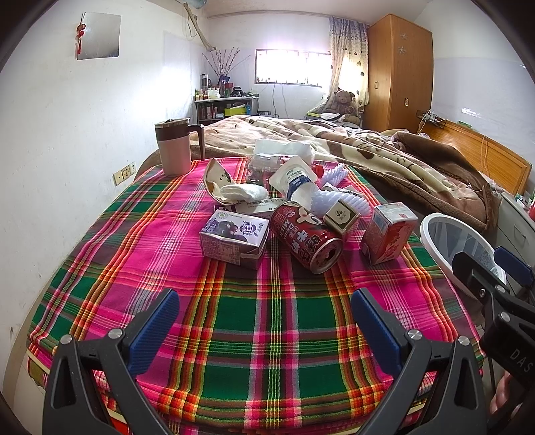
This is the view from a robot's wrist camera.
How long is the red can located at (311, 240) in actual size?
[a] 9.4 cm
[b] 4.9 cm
a

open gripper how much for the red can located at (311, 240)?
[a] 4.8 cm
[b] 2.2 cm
a

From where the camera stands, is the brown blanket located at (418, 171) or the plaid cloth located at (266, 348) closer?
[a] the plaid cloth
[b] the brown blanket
a

